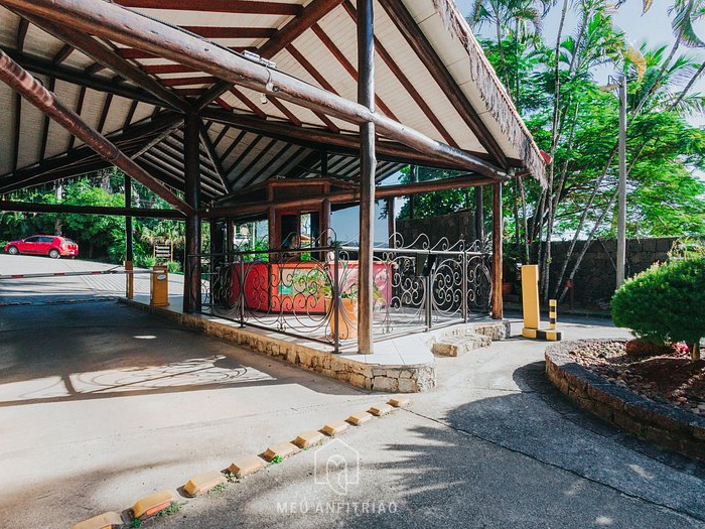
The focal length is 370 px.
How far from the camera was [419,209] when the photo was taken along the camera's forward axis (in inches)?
615

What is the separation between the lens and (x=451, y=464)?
7.44 ft

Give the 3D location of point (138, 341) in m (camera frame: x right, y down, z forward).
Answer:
(-3.26, 1.16, 5.52)

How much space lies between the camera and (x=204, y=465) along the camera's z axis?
7.09ft

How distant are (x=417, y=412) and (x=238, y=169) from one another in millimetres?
9675

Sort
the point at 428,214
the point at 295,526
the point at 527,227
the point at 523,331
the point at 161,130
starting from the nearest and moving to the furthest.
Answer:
the point at 295,526 → the point at 523,331 → the point at 161,130 → the point at 527,227 → the point at 428,214

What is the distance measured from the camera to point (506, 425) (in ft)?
9.45

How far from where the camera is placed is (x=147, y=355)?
472 cm

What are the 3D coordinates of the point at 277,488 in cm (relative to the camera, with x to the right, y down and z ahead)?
(-40, 119, 197)

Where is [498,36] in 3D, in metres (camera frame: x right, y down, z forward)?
(4.15, -6.53, 10.89)

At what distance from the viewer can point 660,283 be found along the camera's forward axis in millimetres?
3626

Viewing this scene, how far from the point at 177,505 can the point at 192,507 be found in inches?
2.9

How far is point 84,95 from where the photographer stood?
6.50m

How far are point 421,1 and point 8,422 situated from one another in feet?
17.4

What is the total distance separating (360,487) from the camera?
6.57 feet

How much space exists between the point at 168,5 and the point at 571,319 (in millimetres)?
9652

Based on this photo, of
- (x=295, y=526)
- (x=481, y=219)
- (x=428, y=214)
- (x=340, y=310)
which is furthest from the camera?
(x=428, y=214)

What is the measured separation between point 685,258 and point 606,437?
2.24 m

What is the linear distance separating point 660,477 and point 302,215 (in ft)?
22.2

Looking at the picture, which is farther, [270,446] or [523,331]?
[523,331]

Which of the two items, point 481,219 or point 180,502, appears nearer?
point 180,502

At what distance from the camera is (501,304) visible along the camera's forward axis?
6587 mm

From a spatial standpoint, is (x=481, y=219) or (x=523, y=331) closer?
(x=523, y=331)
